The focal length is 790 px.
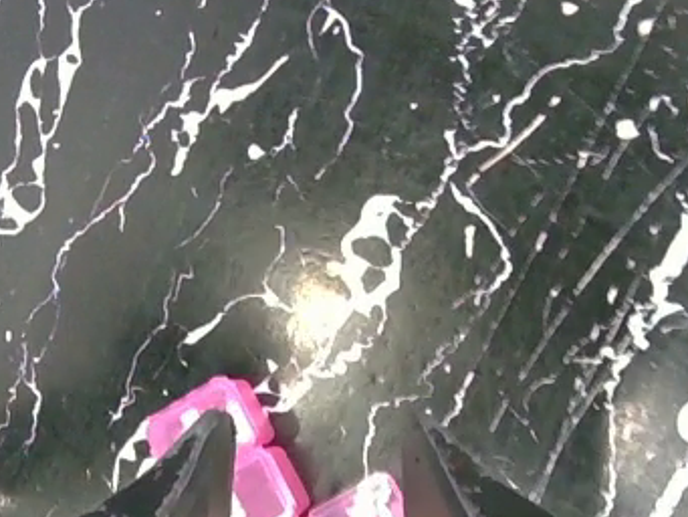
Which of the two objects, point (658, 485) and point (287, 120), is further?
point (287, 120)

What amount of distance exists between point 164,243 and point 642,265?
179 millimetres

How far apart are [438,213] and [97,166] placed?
14.4 centimetres

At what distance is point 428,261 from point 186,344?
10.0 centimetres

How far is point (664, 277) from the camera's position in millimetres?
264

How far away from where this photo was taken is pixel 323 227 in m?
0.30

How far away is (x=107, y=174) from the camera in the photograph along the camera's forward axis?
32.7cm

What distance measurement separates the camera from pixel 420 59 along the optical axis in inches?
11.70

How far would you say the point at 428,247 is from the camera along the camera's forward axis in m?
0.29

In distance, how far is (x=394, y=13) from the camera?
0.30 meters

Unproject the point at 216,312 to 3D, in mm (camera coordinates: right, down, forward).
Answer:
(-50, 21, 306)

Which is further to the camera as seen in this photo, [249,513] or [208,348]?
[208,348]

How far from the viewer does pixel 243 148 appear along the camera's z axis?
312 millimetres

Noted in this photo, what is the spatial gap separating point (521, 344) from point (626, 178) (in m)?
0.07

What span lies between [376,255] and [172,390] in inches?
3.80

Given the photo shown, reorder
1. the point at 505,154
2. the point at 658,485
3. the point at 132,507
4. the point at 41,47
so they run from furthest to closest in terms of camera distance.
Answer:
the point at 41,47 → the point at 505,154 → the point at 658,485 → the point at 132,507

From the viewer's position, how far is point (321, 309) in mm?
295

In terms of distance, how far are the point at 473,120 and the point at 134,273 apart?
14.5 cm

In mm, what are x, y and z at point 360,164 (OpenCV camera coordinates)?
(6, -35, 298)

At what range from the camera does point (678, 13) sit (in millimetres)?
274

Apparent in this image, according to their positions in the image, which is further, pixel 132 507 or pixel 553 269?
pixel 553 269

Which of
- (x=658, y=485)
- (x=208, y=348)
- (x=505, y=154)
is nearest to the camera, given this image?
(x=658, y=485)

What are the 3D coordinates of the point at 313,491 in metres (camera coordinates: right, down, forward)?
(-0.011, 0.086, 0.287)
